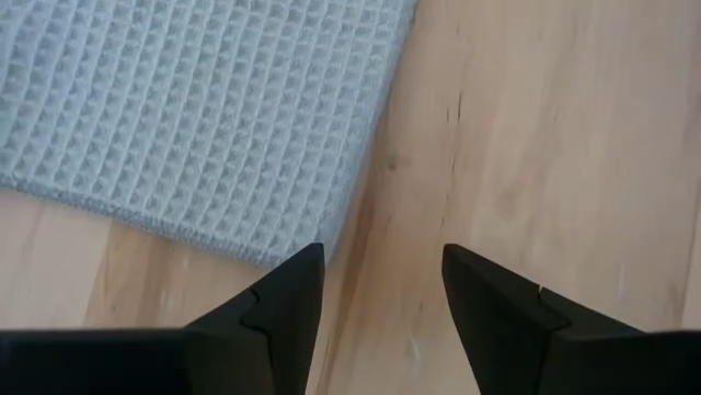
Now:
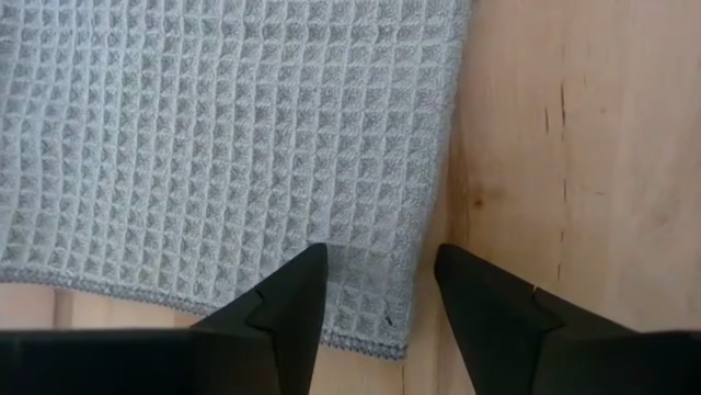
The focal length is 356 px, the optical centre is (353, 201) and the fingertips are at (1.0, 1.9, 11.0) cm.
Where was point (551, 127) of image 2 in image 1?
[450, 120]
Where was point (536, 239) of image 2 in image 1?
[429, 198]
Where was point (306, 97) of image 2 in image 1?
[278, 62]
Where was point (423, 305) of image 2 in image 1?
[343, 236]
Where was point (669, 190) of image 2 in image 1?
[518, 176]
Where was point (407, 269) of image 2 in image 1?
[340, 205]
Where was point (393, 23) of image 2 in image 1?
[354, 23]
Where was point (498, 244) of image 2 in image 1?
[402, 198]
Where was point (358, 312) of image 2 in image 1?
[291, 237]
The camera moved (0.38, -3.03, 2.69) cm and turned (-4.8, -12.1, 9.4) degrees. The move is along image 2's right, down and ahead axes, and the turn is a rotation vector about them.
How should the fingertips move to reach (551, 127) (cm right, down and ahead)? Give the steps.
In image 1: (450, 120)
Lens distortion: small
Without the rotation = (450, 120) rotated by (4.8, 12.1, -9.4) degrees = (521, 57)
Disparity in y = 57 - 127 = -70 px
Pixels from centre = 57 - 201 = -144 px
Depth = (focal length × move down - pixels from centre × move ahead) / disparity = (356 × (-3.03) - (-144) × 2.69) / (-70) = (-1078.68 - (-387.36)) / (-70) = -691.32 / (-70) = 9.9 cm
Right of the camera = (x - centre x) × depth / focal length = (551 - 353) × 9.9 / 356 = 5.5 cm
Down from the camera = (y - centre y) × depth / focal length = (127 - 201) × 9.9 / 356 = -2.1 cm
From the fingertips = (right, down, depth) - fingertips = (5.5, -2.1, 9.9) - (1.0, 1.9, 11.0) = (4.5, -4.0, -1.1) cm
Between the fingers? no
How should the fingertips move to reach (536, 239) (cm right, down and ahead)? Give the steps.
In image 1: (429, 198)
Lens distortion: small
Without the rotation = (429, 198) rotated by (4.8, 12.1, -9.4) degrees = (509, 147)
Disparity in y = 147 - 239 = -92 px
Pixels from centre = 147 - 201 = -54 px
Depth = (focal length × move down - pixels from centre × move ahead) / disparity = (356 × (-3.03) - (-54) × 2.69) / (-92) = (-1078.68 - (-145.26)) / (-92) = -933.42 / (-92) = 10.1 cm
Right of the camera = (x - centre x) × depth / focal length = (536 - 353) × 10.1 / 356 = 5.2 cm
Down from the camera = (y - centre y) × depth / focal length = (239 - 201) × 10.1 / 356 = 1.1 cm
From the fingertips = (right, down, depth) - fingertips = (5.2, 1.1, 10.1) - (1.0, 1.9, 11.0) = (4.2, -0.8, -0.9) cm
Between the fingers? maybe
